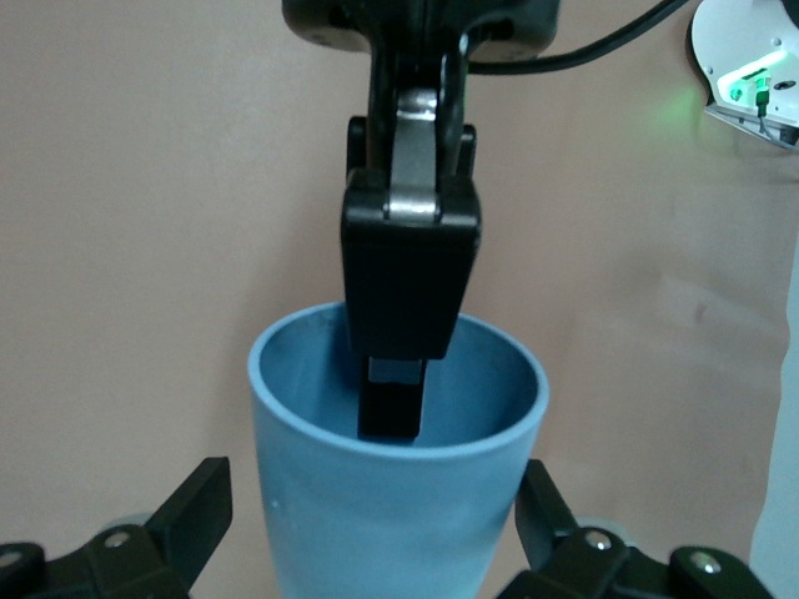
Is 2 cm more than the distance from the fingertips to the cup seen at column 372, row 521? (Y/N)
N

